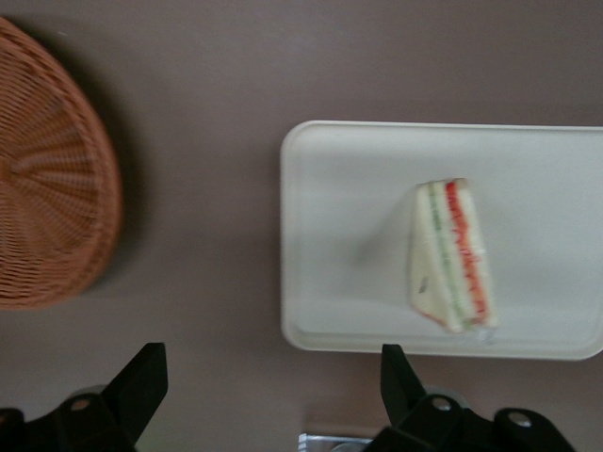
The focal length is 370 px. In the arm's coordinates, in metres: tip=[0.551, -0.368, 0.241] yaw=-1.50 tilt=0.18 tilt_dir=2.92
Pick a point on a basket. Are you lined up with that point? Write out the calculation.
Basket: pixel (59, 174)
Spot straight below the gripper: (302, 206)
Gap right in the image: about -0.247 m
Gap up in the image: about 0.037 m
Image right, in the arm's axes = (cos(yaw), sin(yaw)) = (cos(-1.50), sin(-1.50)) = (0.071, -0.997)
Image up, in the arm's axes = (-sin(yaw), cos(yaw)) = (0.997, 0.071)
Move = gap right * image right + gap up * image up = -0.247 * (0.071, -0.997) + 0.037 * (0.997, 0.071) = (0.019, 0.249) m
Goal = tip + move = (0.551, -0.368) + (0.019, 0.249) = (0.570, -0.119) m
Length of the move = sqrt(0.019^2 + 0.249^2) = 0.250 m
Lined up (within 0.02 m)? 0.250 >= 0.02, so no
